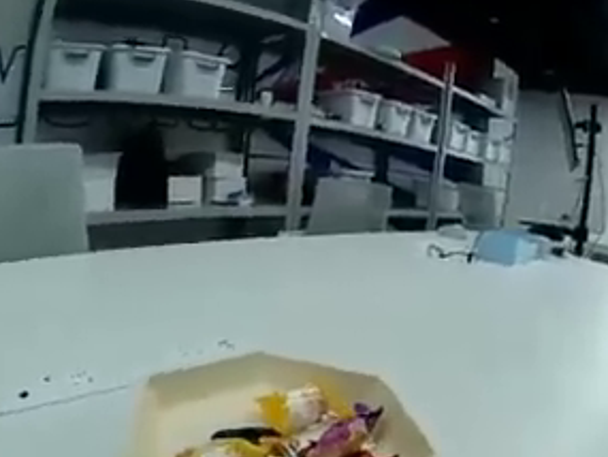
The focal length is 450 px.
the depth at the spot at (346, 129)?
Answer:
approx. 9 ft
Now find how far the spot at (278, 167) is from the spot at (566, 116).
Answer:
approx. 6 ft
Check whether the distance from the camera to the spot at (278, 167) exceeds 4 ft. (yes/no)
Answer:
yes
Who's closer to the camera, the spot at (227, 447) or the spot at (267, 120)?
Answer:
the spot at (227, 447)
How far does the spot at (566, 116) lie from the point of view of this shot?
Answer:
approx. 6 ft
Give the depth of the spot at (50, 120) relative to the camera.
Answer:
approx. 7 ft
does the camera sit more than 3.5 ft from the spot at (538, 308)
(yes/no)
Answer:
no
